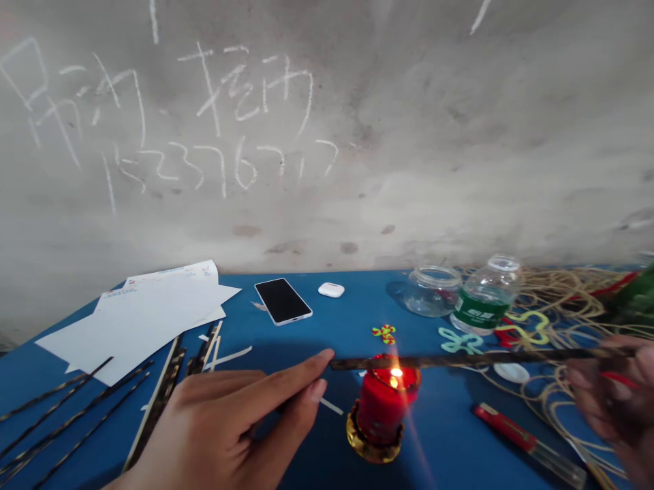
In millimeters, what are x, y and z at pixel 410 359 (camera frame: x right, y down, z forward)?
(60, 112, 166)

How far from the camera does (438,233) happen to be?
59.7cm

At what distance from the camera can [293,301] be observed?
0.45 meters

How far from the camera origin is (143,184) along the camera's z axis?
446 mm

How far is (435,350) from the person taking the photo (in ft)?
1.16

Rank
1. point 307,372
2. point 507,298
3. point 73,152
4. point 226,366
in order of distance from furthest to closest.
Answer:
point 73,152 > point 507,298 > point 226,366 > point 307,372

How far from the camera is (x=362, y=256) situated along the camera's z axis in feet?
2.02

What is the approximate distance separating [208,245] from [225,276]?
0.417 feet

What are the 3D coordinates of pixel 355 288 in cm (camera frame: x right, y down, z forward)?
(6.4, 13.6, 51.5)

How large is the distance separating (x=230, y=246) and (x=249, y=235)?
0.240ft

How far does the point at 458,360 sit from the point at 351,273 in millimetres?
437

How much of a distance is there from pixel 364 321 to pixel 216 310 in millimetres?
293

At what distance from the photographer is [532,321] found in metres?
0.43

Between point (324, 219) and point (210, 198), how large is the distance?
11.24 inches

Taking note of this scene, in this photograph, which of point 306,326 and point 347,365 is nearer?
point 347,365

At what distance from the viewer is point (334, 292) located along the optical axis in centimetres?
48.1

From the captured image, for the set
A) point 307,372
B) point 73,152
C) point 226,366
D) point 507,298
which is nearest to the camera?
point 307,372

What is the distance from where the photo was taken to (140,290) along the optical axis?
0.48 metres

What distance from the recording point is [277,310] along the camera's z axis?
41.8 cm

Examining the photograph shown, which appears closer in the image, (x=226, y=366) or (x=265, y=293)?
(x=226, y=366)

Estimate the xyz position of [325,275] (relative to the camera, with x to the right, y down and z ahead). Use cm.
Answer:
(-0.8, 11.1, 59.2)

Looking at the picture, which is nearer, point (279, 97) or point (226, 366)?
point (226, 366)

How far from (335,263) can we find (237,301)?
0.969 feet
